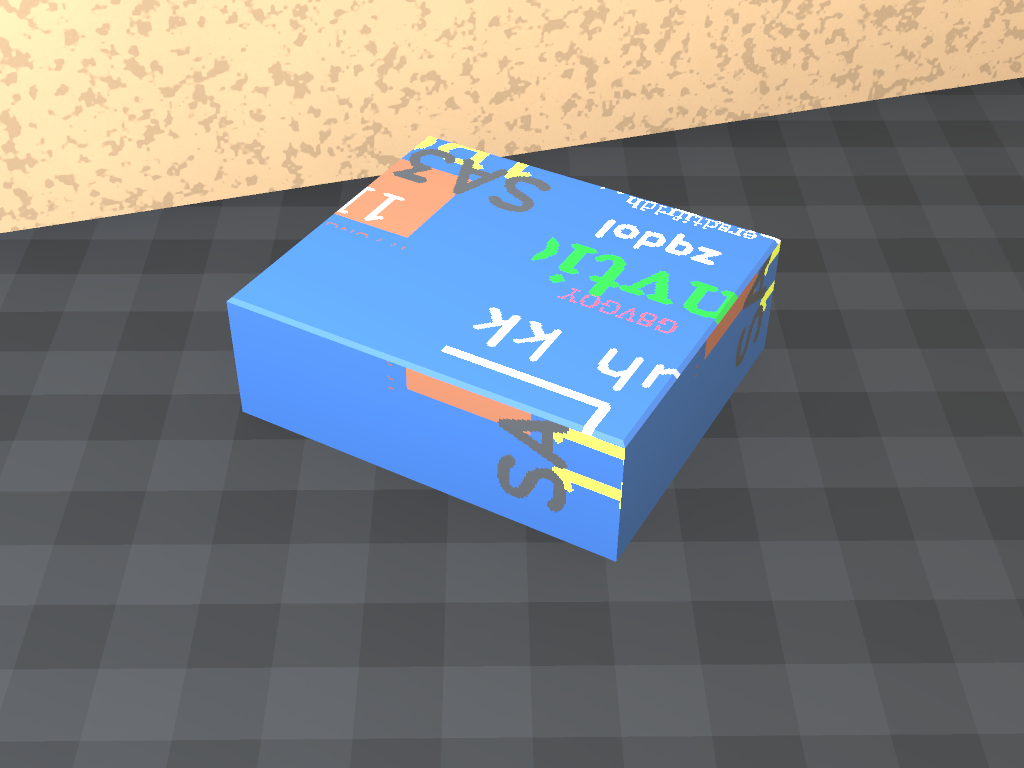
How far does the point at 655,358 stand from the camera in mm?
253

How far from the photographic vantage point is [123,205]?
0.334 m

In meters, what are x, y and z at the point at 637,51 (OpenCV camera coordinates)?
(0.031, -0.082, 0.351)

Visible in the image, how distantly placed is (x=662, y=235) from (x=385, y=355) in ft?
0.215

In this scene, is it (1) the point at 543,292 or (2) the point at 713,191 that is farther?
(2) the point at 713,191

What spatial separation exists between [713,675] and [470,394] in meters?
0.063

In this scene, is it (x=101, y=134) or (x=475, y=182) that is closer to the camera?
(x=475, y=182)

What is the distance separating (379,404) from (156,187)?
10.7 centimetres

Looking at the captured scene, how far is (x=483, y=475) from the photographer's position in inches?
10.14

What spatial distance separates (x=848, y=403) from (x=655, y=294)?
51 millimetres

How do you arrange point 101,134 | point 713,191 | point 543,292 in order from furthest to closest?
point 713,191, point 101,134, point 543,292

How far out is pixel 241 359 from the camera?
0.274 m

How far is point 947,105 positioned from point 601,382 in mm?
189

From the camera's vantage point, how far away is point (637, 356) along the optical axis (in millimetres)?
253

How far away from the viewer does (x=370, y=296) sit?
0.875 ft

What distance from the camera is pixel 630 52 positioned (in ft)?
1.150

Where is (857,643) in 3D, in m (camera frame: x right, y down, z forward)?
(0.058, 0.044, 0.240)

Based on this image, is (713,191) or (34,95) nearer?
(34,95)

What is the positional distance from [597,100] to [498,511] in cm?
13.6

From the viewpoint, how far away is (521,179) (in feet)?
0.983

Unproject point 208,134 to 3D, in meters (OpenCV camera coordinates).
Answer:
(-0.070, -0.058, 0.330)

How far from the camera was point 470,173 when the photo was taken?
30.1 centimetres

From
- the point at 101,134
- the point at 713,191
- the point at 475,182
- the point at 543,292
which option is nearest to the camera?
the point at 543,292
